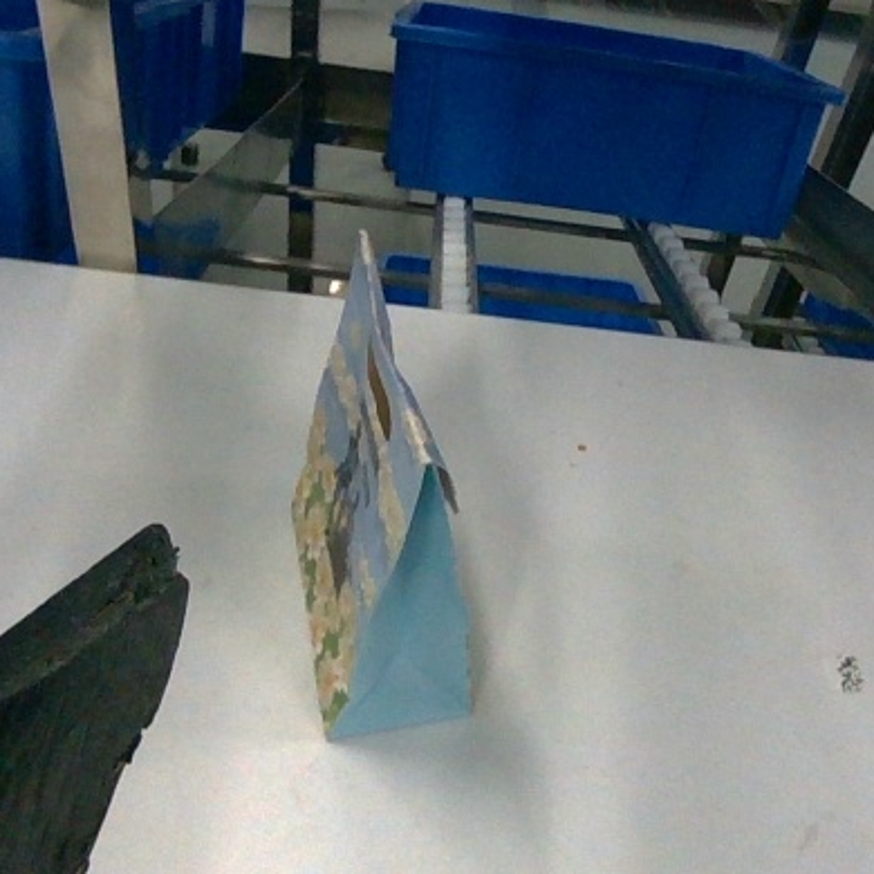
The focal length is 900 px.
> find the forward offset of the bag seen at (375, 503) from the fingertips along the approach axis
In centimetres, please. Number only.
16
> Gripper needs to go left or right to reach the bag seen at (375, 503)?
left
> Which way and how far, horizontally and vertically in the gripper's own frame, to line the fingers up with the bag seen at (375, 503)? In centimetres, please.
4 left; 13 down
